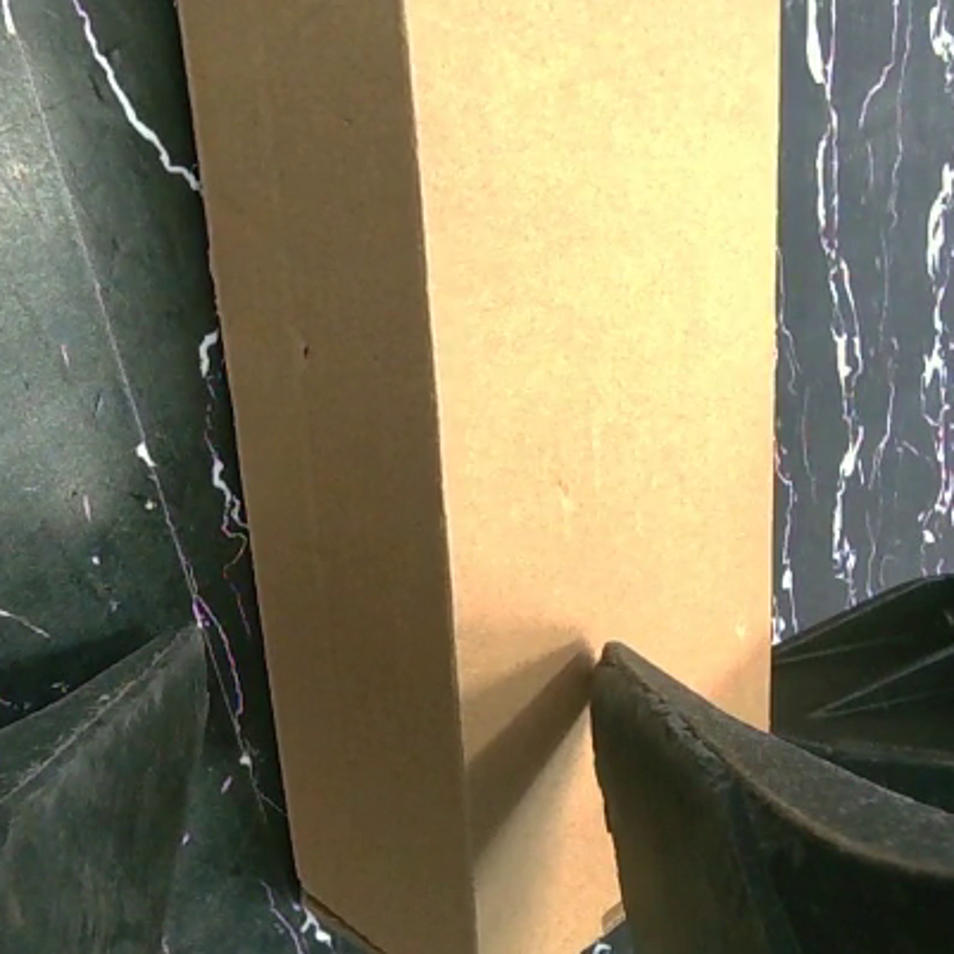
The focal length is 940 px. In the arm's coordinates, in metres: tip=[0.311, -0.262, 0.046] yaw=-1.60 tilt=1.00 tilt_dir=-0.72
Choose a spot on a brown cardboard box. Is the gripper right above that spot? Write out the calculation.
Brown cardboard box: at (493, 181)
Going straight down, the gripper lands at: (392, 664)
Offset right in the image: about -0.005 m (measured in the arm's xy plane; from this camera angle, the point appears right of the landing spot)
Offset up in the image: about 0.070 m
Image right, in the arm's axes = (cos(yaw), sin(yaw)) = (cos(-1.60), sin(-1.60)) = (-0.029, -1.000)
Image up, in the arm's axes = (-sin(yaw), cos(yaw)) = (1.000, -0.029)
Move = offset right * image right + offset up * image up = -0.005 * (-0.029, -1.000) + 0.070 * (1.000, -0.029) = (0.070, 0.003) m
Target = tip + move = (0.311, -0.262) + (0.070, 0.003) = (0.381, -0.259) m
Distance to move = sqrt(0.070^2 + 0.003^2) = 0.070 m
Lined up (within 0.02 m)? 0.070 >= 0.02, so no
